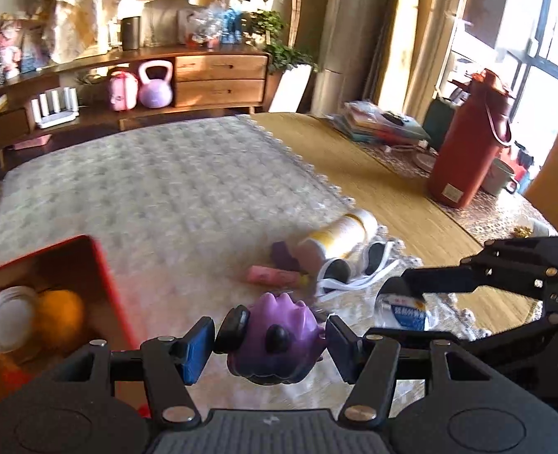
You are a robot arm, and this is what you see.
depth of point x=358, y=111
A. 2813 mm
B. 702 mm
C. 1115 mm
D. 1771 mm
B. 702 mm

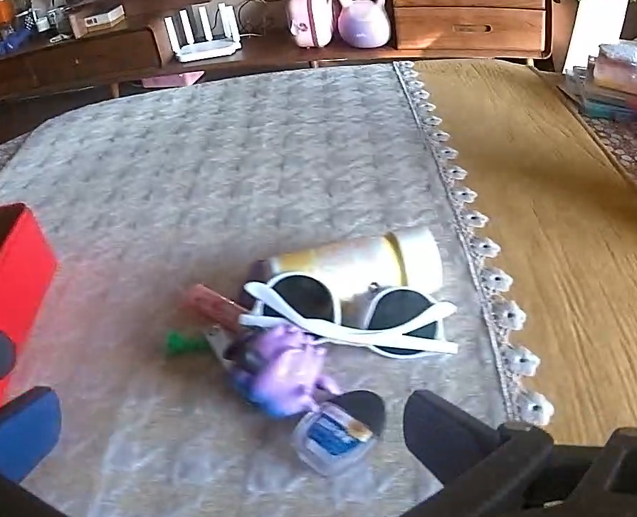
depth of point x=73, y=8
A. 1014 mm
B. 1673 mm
B. 1673 mm

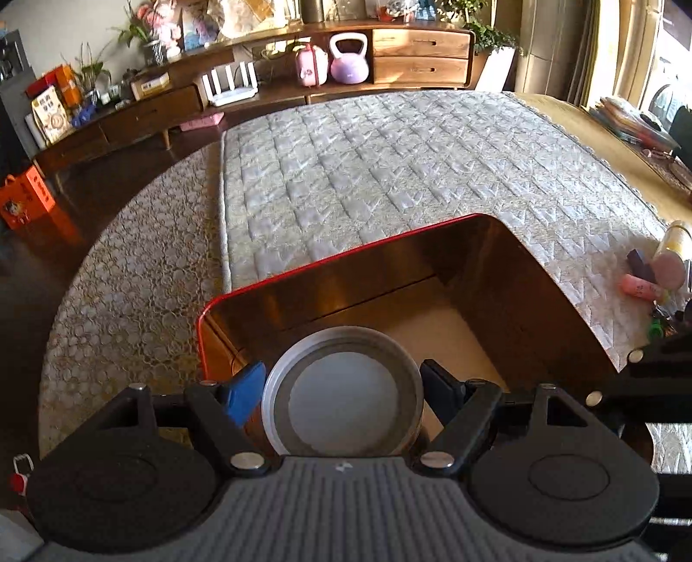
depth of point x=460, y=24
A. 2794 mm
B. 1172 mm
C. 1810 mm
B. 1172 mm

